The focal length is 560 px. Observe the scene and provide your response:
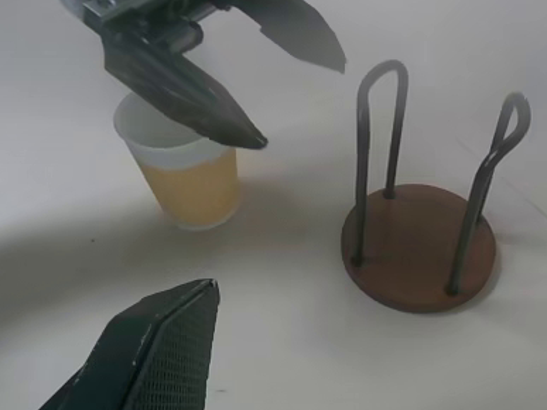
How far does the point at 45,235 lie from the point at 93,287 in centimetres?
6.2

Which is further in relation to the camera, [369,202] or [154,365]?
[369,202]

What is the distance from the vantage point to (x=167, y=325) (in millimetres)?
78

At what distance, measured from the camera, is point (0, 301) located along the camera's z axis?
1.206 feet

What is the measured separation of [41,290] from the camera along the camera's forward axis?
370 millimetres

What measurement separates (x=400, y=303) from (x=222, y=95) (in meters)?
0.17

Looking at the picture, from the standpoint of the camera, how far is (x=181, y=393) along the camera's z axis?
0.266 ft

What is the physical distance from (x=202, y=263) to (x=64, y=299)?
0.09m

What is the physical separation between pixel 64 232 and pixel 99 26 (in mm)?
201

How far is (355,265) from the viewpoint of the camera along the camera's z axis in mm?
351

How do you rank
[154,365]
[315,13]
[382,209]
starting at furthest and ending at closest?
1. [382,209]
2. [315,13]
3. [154,365]

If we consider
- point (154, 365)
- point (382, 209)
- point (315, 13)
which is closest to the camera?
point (154, 365)

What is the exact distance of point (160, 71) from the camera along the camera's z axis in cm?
23.7

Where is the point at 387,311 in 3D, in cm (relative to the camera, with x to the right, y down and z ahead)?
(7.0, 6.5, 33.2)

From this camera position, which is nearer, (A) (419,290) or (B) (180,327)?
(B) (180,327)

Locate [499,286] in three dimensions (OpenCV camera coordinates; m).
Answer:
(0.143, 0.051, 0.336)

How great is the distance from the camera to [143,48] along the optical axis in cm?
24.0

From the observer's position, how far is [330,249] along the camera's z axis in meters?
0.37

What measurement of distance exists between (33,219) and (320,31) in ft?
0.81

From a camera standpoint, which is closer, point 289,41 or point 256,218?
point 289,41

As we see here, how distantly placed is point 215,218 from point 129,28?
16.5 cm

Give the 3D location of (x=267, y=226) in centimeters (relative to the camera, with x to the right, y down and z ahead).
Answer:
(-0.3, 1.5, 38.2)

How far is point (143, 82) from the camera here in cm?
24.3
